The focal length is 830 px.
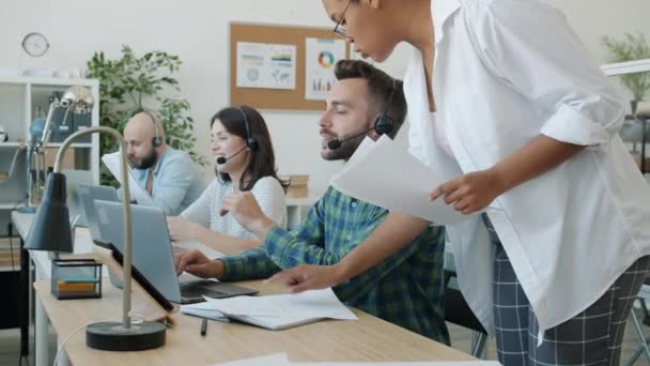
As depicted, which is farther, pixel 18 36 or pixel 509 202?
pixel 18 36

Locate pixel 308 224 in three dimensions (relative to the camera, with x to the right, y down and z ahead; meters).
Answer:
(-0.04, 0.11, 2.14)

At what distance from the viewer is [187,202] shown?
404 cm

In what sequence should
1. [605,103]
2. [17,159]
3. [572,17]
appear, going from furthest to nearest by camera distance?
[572,17] → [17,159] → [605,103]

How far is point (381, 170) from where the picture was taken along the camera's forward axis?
140 centimetres

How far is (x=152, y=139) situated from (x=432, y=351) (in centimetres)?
311

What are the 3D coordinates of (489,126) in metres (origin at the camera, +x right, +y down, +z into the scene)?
(0.26, -0.09, 1.32)

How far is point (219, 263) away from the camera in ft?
6.40

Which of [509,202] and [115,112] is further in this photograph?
[115,112]

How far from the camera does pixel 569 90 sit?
1.27m

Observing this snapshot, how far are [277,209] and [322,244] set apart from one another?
2.62 feet

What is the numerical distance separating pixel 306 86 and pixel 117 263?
4.86m

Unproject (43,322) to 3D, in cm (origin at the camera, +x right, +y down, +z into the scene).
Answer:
(-69, 34, 204)

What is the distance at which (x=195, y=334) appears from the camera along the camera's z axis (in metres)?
1.44

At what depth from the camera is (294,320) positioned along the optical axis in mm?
1502

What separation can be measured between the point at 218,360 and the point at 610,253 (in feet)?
2.08

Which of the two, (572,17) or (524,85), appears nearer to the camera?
(524,85)

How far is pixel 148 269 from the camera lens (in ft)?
5.31

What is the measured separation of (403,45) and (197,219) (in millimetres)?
3272

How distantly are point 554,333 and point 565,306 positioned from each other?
0.05m

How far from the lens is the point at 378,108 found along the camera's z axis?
2.04 meters

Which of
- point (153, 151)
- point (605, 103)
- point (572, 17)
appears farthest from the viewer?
point (572, 17)

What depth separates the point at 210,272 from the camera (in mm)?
1937
